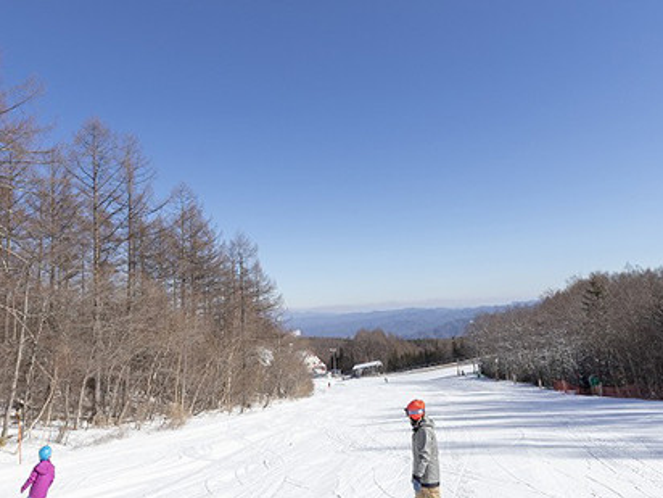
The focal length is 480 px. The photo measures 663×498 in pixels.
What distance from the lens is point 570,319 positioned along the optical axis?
6545 cm

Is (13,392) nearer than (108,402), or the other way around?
(13,392)

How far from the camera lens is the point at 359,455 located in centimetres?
1214

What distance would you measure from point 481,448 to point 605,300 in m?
58.6

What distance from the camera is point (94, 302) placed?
708 inches

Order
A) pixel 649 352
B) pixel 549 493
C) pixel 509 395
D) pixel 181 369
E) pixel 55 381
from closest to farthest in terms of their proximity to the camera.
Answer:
pixel 549 493, pixel 55 381, pixel 181 369, pixel 509 395, pixel 649 352

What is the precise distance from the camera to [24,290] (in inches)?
604

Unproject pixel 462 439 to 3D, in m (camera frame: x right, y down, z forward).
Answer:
(3.74, 5.76, 15.07)

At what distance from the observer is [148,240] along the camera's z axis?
2421 centimetres

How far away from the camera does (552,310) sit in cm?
8228

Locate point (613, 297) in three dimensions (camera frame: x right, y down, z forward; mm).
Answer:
(31582, 5994, 62749)

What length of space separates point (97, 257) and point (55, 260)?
3.35 metres

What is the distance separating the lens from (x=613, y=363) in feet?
183

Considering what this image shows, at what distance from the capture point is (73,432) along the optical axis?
16.2 metres

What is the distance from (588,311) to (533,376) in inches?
404

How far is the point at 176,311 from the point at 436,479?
831 inches

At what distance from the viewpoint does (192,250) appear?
29110 millimetres

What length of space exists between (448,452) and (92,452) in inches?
377

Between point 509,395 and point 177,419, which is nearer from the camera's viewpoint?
point 177,419

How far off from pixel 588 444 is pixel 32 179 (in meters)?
18.0

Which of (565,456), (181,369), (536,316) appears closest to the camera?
(565,456)

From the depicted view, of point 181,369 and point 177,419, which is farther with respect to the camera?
point 181,369

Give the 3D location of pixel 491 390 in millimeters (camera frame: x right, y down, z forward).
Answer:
(14339, 13502, 47939)
